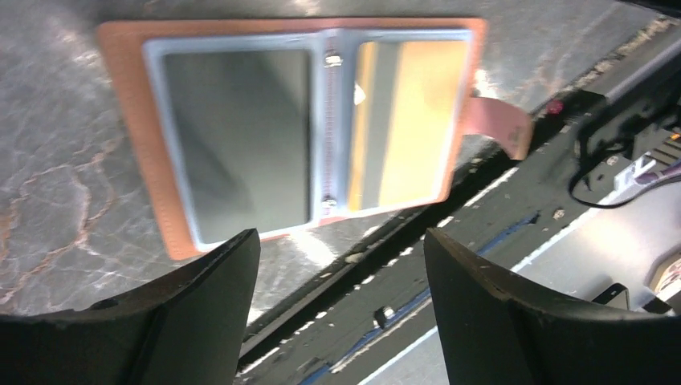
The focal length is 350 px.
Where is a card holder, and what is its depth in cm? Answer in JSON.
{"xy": [299, 132], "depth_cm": 15.1}
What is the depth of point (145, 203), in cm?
15.2
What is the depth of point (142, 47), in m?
0.12
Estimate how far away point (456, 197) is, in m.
0.24
